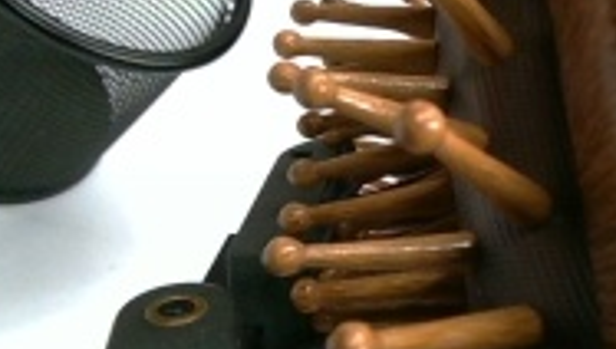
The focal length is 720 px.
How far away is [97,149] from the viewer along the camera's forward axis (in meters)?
0.252

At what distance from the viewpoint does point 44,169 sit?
248 mm

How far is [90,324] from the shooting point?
25.9cm

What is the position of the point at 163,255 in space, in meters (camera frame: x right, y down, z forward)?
(-0.054, 0.031, 0.287)

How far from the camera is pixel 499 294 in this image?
7.3cm

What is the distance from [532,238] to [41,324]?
21.4cm

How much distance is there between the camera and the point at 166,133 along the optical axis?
0.312 metres

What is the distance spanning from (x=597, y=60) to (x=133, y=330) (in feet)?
0.177

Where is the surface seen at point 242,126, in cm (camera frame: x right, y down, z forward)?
(-2.8, -2.2, 33.9)

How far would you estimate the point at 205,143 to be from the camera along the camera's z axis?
1.057ft

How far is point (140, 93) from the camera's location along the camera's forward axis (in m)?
0.219

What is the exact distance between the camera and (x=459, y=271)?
0.261 ft

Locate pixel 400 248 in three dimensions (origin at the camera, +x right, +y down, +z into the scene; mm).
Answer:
(10, 8, 79)

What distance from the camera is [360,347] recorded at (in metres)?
0.069
